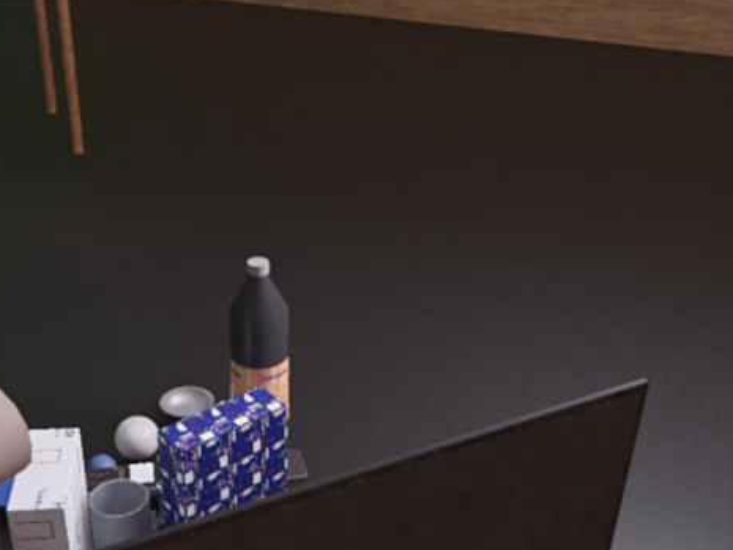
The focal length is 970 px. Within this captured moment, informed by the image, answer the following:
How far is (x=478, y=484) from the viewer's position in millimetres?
875

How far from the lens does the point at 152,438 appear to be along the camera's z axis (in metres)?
1.449

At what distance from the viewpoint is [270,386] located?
1454 mm

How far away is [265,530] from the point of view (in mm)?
763

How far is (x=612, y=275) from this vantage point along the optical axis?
213.5 centimetres

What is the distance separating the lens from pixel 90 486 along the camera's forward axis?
51.54 inches
